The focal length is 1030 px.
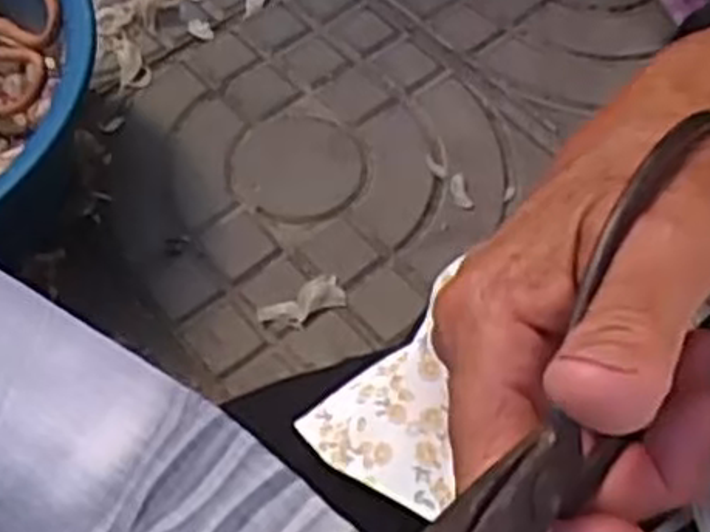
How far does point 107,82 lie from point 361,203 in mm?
223

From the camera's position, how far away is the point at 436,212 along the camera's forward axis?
706mm

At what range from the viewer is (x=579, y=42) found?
0.770 meters

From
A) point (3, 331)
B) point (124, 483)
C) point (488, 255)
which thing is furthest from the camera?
point (3, 331)

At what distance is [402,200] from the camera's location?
71.1cm

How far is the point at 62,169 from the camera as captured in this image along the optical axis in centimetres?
70.8

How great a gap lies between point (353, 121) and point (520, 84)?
0.122m

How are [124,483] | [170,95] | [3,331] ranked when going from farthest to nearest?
[170,95] > [3,331] > [124,483]

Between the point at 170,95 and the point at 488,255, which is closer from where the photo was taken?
the point at 488,255

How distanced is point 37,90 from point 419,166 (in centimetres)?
26.6

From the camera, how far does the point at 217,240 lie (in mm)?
698

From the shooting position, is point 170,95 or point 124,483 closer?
point 124,483

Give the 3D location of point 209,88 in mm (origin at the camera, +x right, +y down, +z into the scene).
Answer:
(-110, -133, 761)

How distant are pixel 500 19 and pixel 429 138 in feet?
0.399

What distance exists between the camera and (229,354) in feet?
2.160

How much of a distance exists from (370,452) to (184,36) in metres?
0.516

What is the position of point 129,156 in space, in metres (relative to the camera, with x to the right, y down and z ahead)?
(-0.164, -0.079, 0.729)

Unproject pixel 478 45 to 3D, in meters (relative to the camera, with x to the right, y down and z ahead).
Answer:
(0.090, -0.164, 0.775)

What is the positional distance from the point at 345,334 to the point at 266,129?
0.553ft

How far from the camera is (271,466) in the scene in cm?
35.8

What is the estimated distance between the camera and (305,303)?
67.3cm

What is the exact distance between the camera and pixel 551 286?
0.240 m
